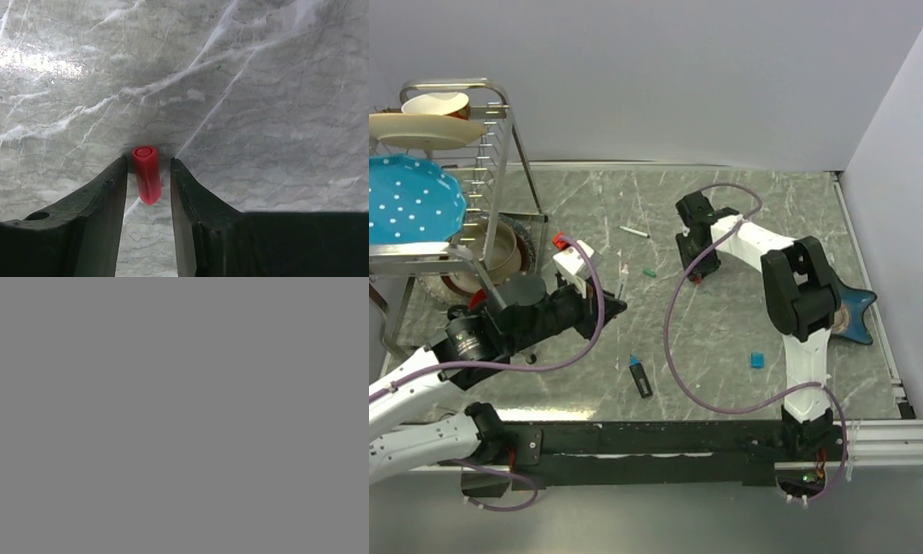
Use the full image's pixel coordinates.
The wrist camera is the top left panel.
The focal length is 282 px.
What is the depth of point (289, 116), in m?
0.14
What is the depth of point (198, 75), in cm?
12.7
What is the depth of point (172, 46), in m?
0.12
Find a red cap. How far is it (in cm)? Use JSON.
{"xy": [146, 175], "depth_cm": 14.6}
